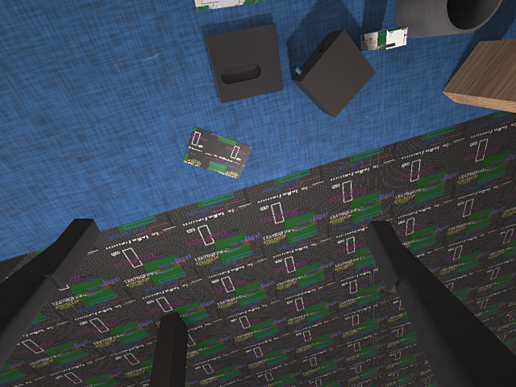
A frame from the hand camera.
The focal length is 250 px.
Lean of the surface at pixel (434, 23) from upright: 0 deg
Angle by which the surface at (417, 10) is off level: 90 deg
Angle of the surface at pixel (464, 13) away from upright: 0 deg
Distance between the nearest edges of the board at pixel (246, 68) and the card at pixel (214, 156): 4.2 centimetres
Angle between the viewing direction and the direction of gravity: 30 deg
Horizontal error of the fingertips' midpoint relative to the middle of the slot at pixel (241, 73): 5.3 centimetres
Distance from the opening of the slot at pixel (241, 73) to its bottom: 0.9 centimetres
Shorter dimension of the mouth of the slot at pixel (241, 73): 1.7 centimetres
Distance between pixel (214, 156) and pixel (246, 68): 12.4 centimetres
